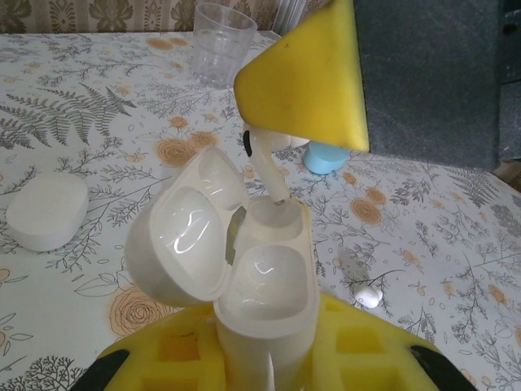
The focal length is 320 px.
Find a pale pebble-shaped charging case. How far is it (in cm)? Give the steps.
Location: (263, 289)
Edges: (168, 188), (311, 343)
Span in pixels = sqrt((311 - 168)^2 + (343 - 188)^2) = 211 px
True span ≈ 4.2 cm
Depth = focal length * true span / span in pixels = 320 * 4.2 / 211 = 6.4 cm
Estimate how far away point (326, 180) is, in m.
0.385
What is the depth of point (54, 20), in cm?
42.7
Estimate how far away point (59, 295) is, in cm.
20.0
